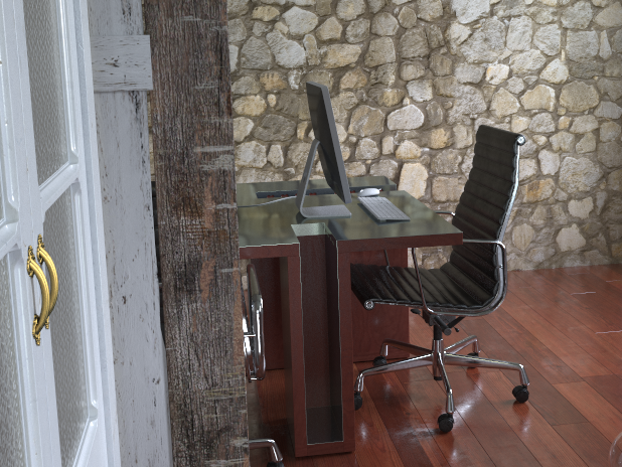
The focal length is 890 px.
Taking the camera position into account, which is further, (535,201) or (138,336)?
(535,201)

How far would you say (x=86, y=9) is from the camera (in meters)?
1.62

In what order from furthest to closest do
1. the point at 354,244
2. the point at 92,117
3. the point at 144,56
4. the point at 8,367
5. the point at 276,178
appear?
the point at 276,178, the point at 354,244, the point at 144,56, the point at 92,117, the point at 8,367

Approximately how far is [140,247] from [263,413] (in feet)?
4.99

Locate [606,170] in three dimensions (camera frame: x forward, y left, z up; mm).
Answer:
(5178, -1745, 370)

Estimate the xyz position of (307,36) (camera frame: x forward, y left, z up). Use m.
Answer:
(4.81, 0.02, 1.07)

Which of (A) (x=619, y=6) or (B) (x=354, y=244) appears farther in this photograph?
(A) (x=619, y=6)

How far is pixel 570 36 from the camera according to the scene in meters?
4.98

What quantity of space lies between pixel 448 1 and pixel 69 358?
12.8ft

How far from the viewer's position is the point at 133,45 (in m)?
1.93

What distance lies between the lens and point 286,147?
16.1 feet

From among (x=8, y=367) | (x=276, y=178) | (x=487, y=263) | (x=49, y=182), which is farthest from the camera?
(x=276, y=178)

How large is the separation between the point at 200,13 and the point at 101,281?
0.65 metres

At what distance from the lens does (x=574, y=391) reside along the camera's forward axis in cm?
346

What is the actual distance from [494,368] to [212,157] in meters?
2.12

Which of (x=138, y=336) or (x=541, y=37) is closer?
(x=138, y=336)

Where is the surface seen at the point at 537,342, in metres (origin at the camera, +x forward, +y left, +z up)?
(4.01, -1.02, -0.49)

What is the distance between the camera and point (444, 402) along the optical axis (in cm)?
342

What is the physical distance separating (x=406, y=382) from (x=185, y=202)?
6.11 ft

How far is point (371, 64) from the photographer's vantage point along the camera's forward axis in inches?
192

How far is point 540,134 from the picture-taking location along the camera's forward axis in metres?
5.08

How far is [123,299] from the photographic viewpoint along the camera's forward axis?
206cm

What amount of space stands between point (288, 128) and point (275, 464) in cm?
241
